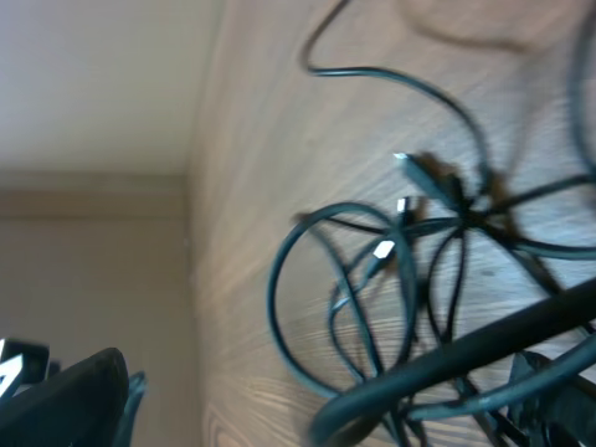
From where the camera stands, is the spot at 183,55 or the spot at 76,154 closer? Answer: spot at 183,55
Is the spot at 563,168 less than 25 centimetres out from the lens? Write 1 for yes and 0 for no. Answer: 1
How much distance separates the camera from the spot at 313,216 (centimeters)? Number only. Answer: 31.9
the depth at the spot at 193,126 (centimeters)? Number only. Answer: 86.4
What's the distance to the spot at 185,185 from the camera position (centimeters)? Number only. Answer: 102.4
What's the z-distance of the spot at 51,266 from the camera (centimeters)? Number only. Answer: 91.8
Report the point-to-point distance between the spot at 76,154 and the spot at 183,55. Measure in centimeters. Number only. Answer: 39.4
